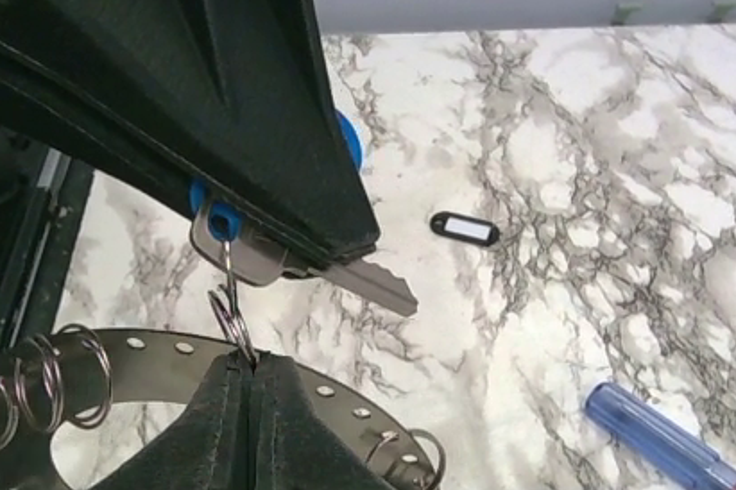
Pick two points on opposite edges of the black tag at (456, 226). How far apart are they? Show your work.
Physical span ≈ 4.8 cm
Opposite edges: (430, 220), (498, 237)
Apparent span = √((498 - 430)² + (237 - 220)²) = 70 px
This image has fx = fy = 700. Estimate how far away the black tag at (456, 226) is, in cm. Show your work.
Depth = focal length × physical span / apparent span = 700 × 4.8 / 70 = 48.0 cm
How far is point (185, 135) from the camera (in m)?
0.12
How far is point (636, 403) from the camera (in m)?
0.38
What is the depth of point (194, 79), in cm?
12.6
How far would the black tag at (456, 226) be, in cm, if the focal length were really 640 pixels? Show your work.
Depth = focal length × physical span / apparent span = 640 × 4.8 / 70 = 43.9 cm
